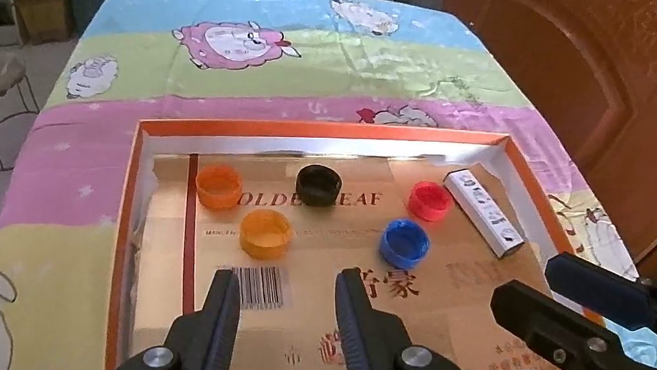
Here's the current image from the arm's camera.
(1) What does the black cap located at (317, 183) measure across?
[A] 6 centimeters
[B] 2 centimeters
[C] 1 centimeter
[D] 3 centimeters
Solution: [D] 3 centimeters
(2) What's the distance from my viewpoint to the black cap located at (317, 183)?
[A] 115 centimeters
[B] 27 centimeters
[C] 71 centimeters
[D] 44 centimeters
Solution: [B] 27 centimeters
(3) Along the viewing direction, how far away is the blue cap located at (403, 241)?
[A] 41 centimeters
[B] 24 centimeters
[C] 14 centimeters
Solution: [B] 24 centimeters
